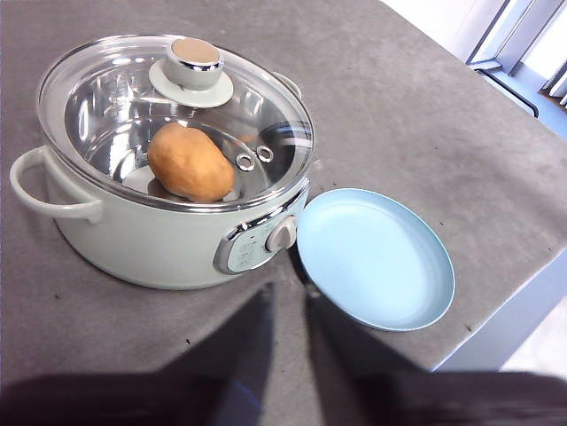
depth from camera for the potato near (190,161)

Somewhere near 14.5 in.

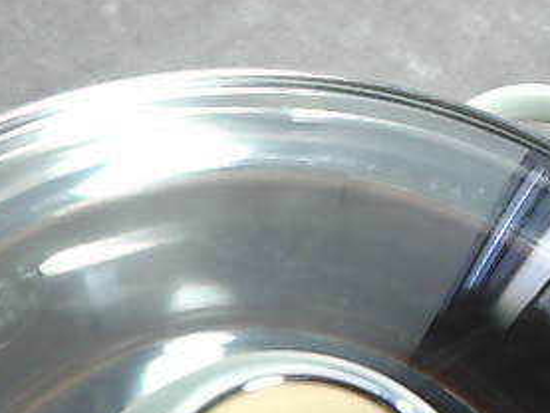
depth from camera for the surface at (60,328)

Somewhere near 7.5 in.

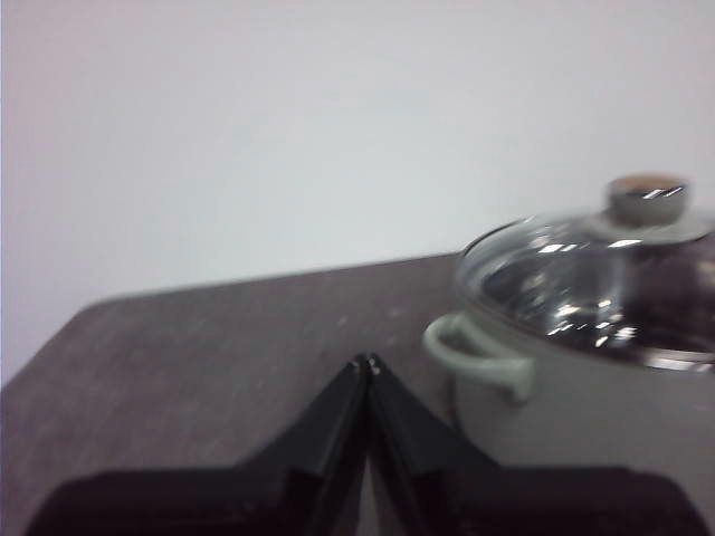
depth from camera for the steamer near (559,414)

Somewhere near 10.4 in.

